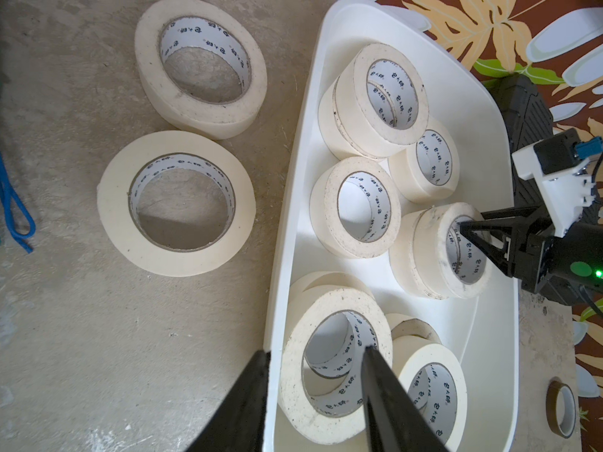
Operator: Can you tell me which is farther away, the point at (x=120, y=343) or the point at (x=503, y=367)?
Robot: the point at (x=503, y=367)
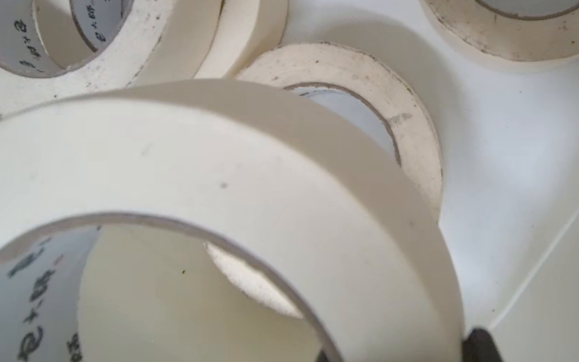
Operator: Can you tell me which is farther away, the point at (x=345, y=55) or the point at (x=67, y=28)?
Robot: the point at (x=67, y=28)
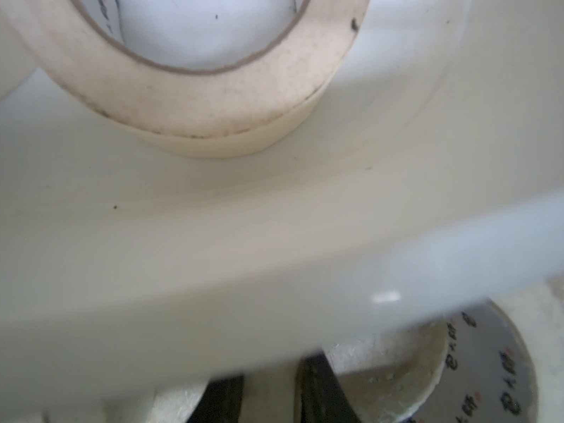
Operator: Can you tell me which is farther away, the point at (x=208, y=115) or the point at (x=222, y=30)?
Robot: the point at (x=222, y=30)
